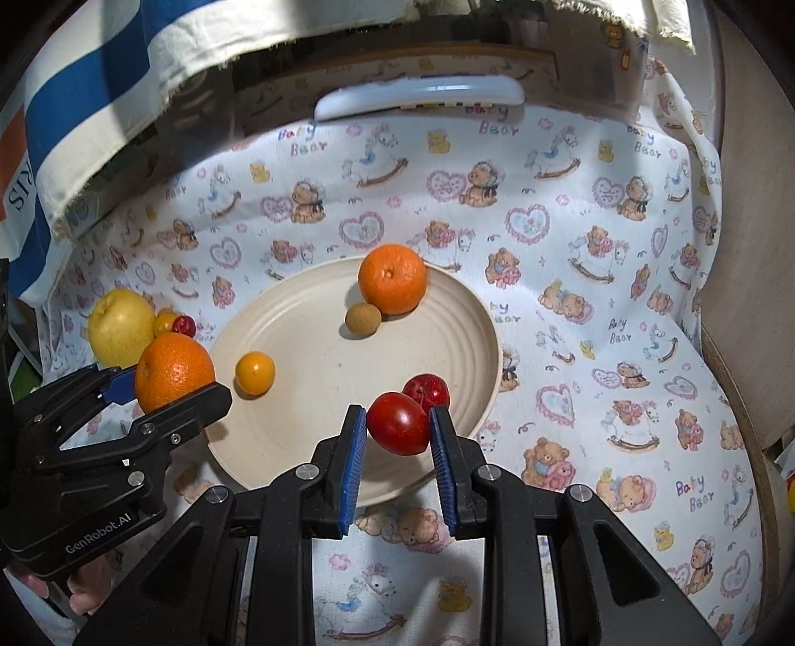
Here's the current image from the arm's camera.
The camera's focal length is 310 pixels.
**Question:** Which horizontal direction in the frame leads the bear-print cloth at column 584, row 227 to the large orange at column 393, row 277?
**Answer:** left

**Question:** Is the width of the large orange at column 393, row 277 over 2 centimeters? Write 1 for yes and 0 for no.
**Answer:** 1

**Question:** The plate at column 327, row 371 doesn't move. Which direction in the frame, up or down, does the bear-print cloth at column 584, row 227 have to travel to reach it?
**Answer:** down

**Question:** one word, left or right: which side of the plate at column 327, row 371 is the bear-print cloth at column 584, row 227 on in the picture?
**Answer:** right

